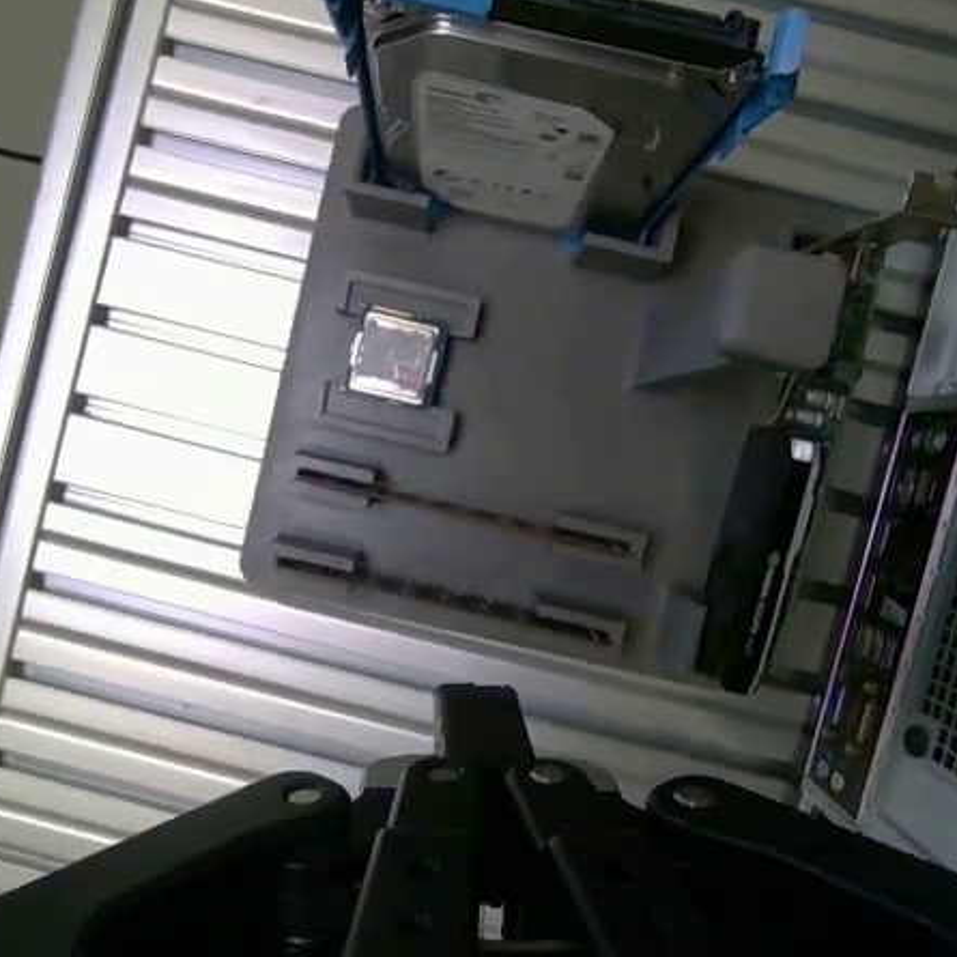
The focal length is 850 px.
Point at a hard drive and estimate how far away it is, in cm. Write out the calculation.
Location: (536, 110)
Edges: (369, 57), (712, 139)
Apparent span = √((712 − 369)² + (139 − 57)²) = 353 px
Real span ≈ 9.8 cm
Depth = focal length × real span ÷ apparent span = 850 × 9.8 ÷ 353 = 23.6 cm
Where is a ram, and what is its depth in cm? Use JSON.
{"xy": [450, 512], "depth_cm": 35.4}
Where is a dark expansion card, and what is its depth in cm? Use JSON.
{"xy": [760, 549], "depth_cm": 28.5}
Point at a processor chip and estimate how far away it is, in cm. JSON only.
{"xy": [396, 360], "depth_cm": 34.3}
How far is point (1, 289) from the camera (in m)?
1.201
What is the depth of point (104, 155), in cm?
36.3
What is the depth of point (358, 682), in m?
0.364
